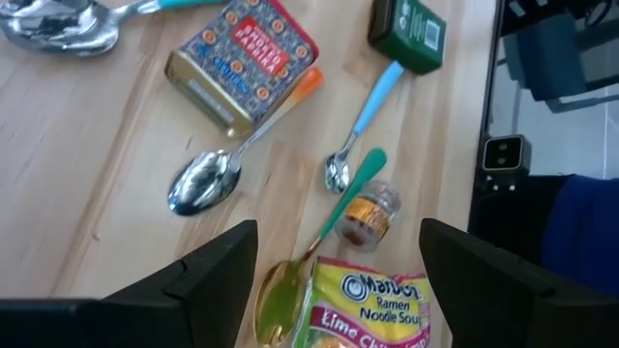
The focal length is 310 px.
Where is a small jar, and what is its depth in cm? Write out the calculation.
Position in the image: (366, 213)
Edges: (350, 242), (391, 185)
Size in pixels = √((391 - 350)² + (242 - 185)²) = 70 px
Physical size ≈ 5.9 cm
Distance = focal length × physical size / size in pixels = 310 × 5.9 / 70 = 26.1 cm
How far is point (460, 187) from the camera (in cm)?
38.2
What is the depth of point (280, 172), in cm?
25.3
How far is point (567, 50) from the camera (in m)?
1.415
